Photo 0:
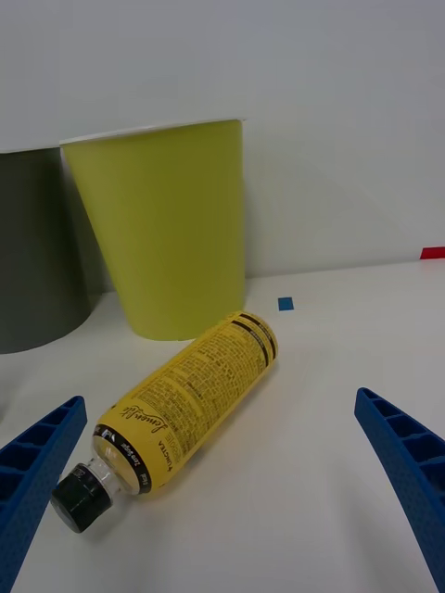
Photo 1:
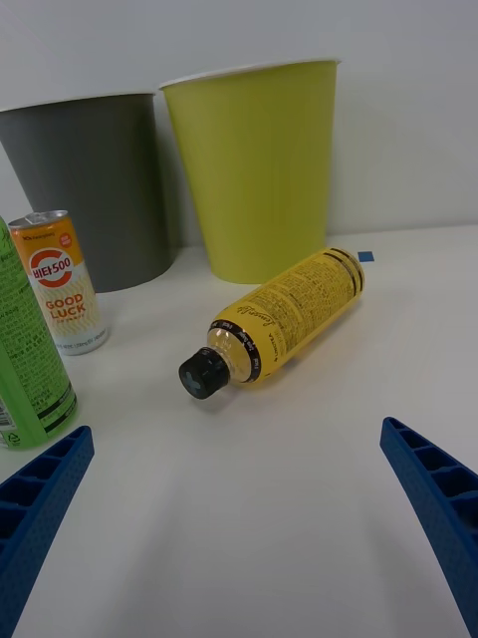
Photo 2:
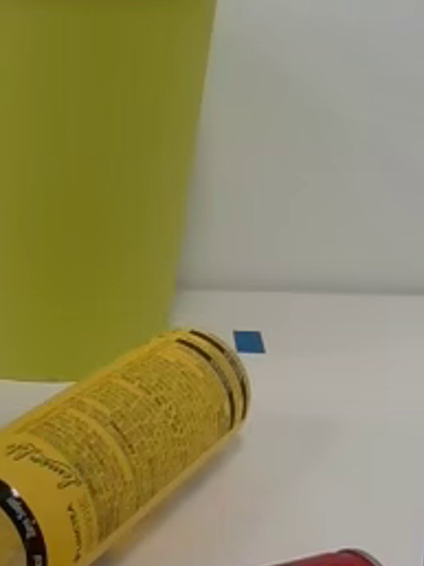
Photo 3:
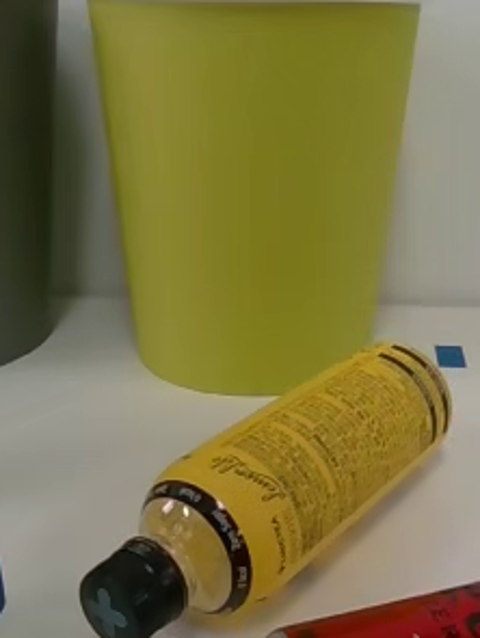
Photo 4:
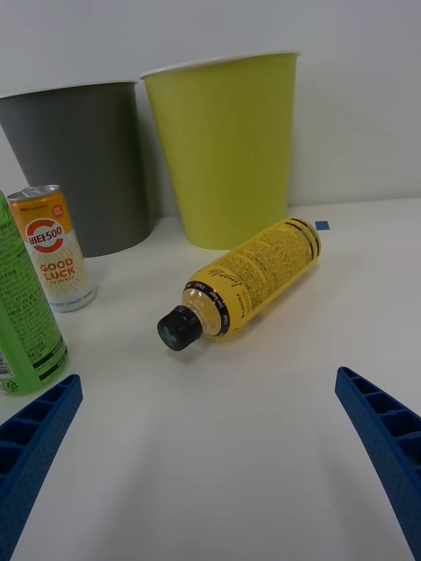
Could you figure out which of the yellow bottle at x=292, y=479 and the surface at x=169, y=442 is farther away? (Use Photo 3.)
The surface at x=169, y=442
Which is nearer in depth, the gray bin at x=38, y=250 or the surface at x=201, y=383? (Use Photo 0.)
The surface at x=201, y=383
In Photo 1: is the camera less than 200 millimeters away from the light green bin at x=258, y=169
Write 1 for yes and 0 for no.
0
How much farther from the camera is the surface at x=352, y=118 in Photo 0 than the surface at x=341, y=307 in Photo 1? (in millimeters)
115 millimeters
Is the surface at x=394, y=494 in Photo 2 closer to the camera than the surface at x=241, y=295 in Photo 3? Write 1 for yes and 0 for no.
1
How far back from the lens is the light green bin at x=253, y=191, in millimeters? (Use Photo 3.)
464 millimeters
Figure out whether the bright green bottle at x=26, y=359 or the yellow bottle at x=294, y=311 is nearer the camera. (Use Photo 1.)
The bright green bottle
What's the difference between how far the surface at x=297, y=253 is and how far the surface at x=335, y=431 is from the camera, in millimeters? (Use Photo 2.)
199 millimeters
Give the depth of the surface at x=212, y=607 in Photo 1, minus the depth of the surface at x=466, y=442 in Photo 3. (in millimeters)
-282 millimeters
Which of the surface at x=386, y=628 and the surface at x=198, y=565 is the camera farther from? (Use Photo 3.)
The surface at x=198, y=565
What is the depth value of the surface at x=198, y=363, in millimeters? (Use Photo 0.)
273 millimeters
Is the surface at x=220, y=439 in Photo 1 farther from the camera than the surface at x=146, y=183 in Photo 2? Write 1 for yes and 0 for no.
0
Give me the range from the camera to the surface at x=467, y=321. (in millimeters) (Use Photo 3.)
630 millimeters
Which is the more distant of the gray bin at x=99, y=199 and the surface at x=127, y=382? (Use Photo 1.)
The gray bin at x=99, y=199
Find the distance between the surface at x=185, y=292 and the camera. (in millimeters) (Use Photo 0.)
406 millimeters
